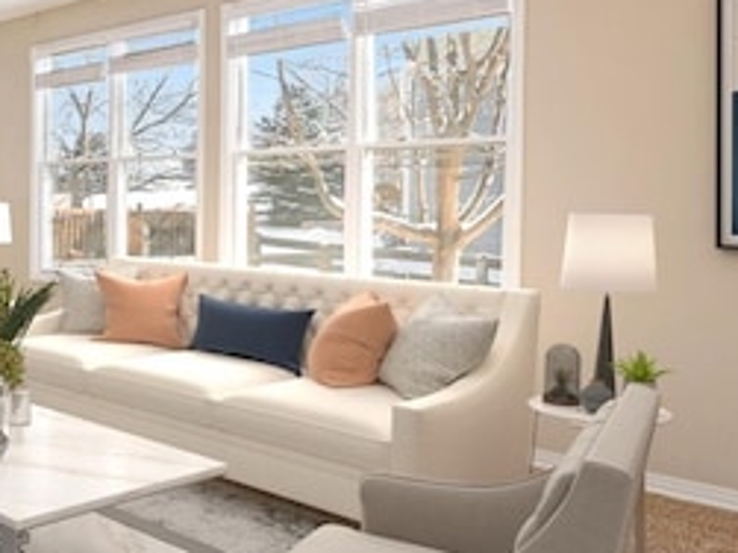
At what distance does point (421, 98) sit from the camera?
4829 mm

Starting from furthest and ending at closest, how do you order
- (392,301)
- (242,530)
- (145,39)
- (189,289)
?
(145,39), (189,289), (392,301), (242,530)

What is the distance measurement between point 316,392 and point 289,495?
0.43 meters

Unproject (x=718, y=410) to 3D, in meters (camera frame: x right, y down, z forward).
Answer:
(1.41, 0.55, 4.10)

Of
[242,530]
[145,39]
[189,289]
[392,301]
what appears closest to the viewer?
[242,530]

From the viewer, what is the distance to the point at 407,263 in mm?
4943

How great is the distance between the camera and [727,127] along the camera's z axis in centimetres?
399

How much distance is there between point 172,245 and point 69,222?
1260 millimetres

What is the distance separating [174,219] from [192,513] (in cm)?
284

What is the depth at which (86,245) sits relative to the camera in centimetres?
662

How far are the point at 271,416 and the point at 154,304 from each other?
1456 mm

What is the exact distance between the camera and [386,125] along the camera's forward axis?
16.2ft

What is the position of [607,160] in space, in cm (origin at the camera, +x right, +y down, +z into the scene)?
(104, -53, 430)

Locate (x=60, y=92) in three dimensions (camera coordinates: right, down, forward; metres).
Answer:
(-2.45, -1.46, 6.72)

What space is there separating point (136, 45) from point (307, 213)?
1992 mm

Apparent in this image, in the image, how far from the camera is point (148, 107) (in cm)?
609

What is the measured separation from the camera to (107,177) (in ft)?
20.9

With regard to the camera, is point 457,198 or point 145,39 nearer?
point 457,198

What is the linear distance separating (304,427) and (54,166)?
13.9 ft

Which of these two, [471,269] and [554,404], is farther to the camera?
[471,269]

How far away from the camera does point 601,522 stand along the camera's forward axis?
143 centimetres

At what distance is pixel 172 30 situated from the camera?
5851mm

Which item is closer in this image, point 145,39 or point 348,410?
point 348,410
